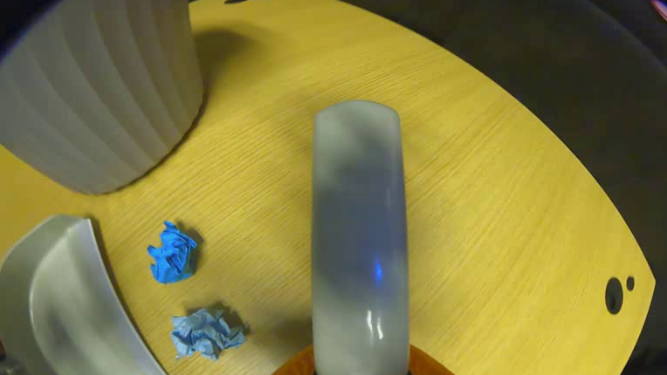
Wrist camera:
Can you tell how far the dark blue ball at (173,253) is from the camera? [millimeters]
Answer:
around 152 mm
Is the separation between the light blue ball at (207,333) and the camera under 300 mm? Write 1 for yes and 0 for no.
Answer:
1
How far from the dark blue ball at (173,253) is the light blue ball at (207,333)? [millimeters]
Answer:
around 61 mm
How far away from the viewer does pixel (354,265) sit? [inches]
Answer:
around 3.3 in
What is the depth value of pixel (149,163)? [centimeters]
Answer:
around 18.5 cm
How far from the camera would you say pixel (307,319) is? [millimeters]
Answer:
around 155 mm
